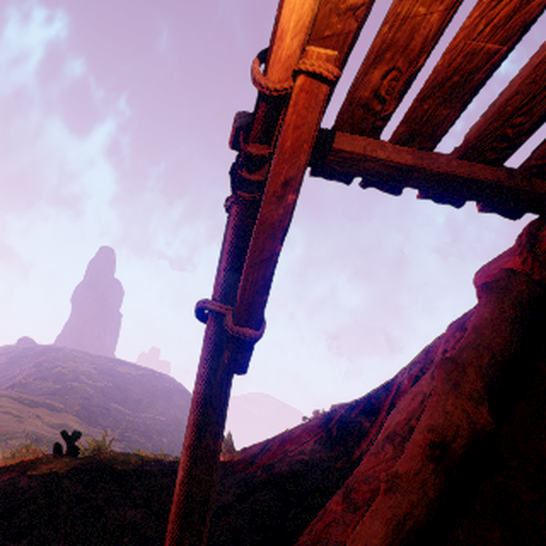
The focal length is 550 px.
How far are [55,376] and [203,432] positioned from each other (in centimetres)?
7436

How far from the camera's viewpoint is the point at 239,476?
634cm

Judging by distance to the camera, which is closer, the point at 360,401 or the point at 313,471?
the point at 313,471

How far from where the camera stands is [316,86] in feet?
10.2

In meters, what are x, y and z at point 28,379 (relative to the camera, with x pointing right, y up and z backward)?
(-32.29, -14.02, -67.35)

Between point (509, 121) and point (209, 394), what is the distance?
8.53 ft

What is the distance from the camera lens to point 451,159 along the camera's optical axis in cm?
409

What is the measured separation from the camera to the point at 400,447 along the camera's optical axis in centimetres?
429

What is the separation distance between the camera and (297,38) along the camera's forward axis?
2.88m

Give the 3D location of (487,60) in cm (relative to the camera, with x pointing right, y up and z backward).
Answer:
(117, 121, -333)

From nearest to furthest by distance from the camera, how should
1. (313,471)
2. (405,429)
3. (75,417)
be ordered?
1. (405,429)
2. (313,471)
3. (75,417)

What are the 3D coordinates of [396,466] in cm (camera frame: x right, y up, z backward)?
(77, -128, -384)

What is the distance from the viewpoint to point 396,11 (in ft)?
10.1

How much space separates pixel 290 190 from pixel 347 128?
0.90m

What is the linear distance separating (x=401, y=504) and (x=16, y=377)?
7723cm

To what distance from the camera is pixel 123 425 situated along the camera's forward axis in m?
64.1

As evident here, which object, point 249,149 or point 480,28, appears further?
point 249,149

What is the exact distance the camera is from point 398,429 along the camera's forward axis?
15.1ft

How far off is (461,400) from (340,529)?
4.01 ft

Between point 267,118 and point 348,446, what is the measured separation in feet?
14.7

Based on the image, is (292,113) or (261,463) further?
(261,463)

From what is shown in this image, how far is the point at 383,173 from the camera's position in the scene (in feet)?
13.5

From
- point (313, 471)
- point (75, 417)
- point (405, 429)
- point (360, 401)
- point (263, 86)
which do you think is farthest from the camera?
point (75, 417)
